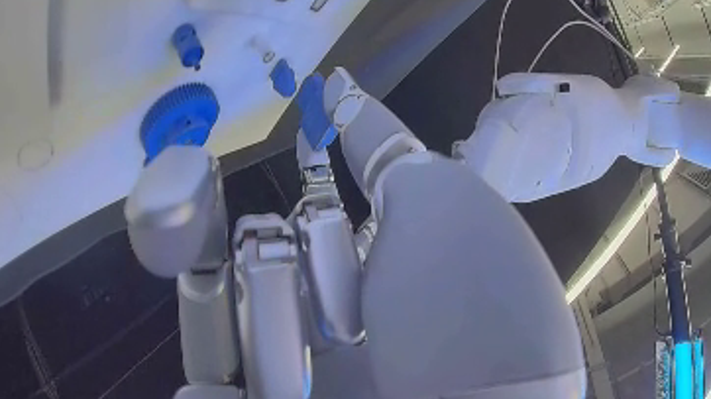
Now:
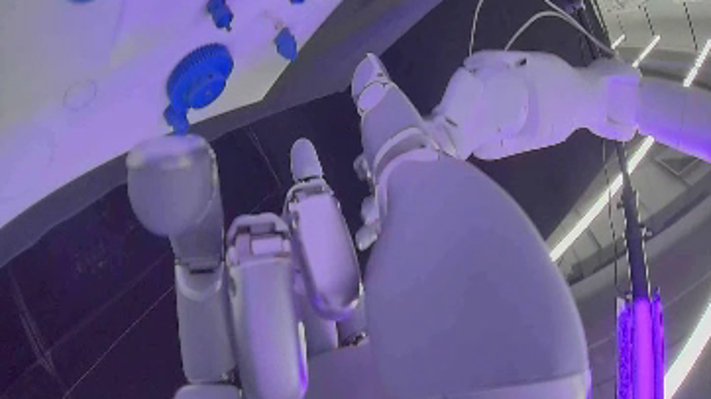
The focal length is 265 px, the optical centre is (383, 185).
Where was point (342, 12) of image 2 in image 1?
[352, 39]
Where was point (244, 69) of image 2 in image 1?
[235, 111]
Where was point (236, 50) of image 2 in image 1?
[221, 89]
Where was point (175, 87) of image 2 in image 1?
[148, 138]
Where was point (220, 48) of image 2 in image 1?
[200, 88]
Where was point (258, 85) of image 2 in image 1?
[257, 126]
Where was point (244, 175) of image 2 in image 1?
[260, 210]
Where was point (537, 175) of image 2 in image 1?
[565, 203]
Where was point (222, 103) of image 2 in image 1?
[218, 146]
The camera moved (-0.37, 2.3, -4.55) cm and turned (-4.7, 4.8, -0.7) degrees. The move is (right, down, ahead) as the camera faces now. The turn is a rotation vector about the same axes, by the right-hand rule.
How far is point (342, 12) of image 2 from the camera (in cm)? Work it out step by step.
Match in image 1: (352, 39)
Lens distortion: too large to triangulate
Estimated depth ≈ 31.0 cm
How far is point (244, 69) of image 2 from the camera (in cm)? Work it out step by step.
Match in image 1: (235, 111)
Lens distortion: too large to triangulate
Estimated depth ≈ 25.0 cm
